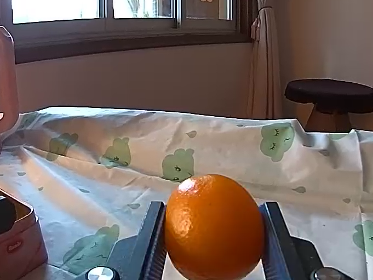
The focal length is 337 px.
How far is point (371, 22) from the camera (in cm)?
213.9
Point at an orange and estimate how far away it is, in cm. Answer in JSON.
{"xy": [213, 229], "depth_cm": 9.9}
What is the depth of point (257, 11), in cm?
232.6
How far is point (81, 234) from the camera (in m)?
0.291
